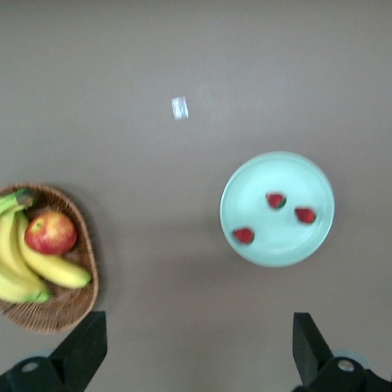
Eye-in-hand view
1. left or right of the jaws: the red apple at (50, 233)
Left
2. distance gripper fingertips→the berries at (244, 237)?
39.2 cm
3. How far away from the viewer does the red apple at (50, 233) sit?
51.7 cm
